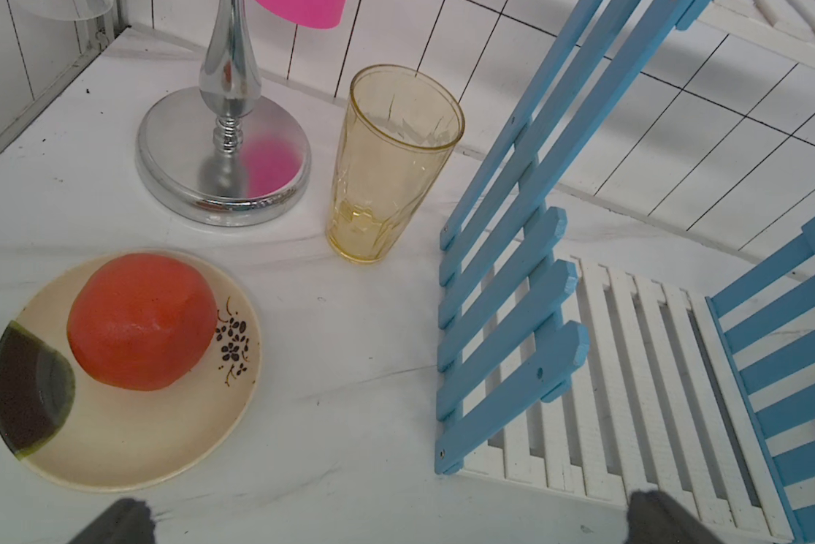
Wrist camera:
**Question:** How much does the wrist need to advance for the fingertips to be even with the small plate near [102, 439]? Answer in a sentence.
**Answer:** Looking down the gripper's axis, the fingertips are behind the small plate by 14.2 cm.

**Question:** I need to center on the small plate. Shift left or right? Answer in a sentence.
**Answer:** To bring the tool in line with the small plate, nudge it left.

